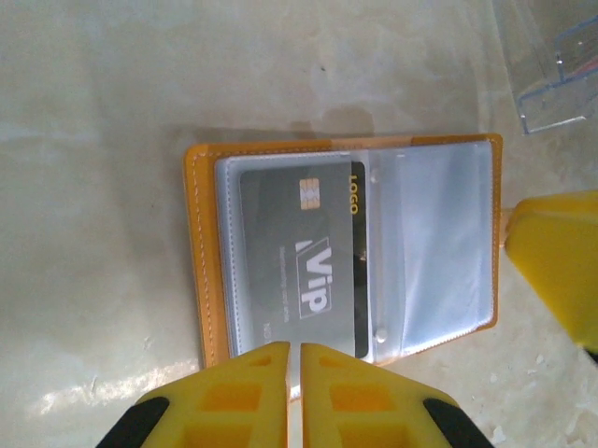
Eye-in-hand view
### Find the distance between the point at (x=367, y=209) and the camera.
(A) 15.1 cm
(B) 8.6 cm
A

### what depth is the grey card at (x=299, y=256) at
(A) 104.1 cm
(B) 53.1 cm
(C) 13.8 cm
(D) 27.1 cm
C

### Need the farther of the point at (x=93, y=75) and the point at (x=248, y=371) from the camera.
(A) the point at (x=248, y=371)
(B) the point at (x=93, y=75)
B

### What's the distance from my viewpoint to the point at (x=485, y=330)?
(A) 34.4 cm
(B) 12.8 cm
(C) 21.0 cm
C

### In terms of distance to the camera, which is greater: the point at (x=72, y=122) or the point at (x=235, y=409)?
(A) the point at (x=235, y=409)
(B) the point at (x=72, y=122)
B

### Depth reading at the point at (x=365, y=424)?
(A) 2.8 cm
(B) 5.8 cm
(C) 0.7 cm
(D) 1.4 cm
B

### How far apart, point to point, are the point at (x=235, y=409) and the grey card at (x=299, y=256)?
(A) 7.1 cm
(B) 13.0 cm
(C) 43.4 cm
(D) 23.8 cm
A

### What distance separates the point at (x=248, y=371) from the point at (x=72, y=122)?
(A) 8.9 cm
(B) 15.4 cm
A

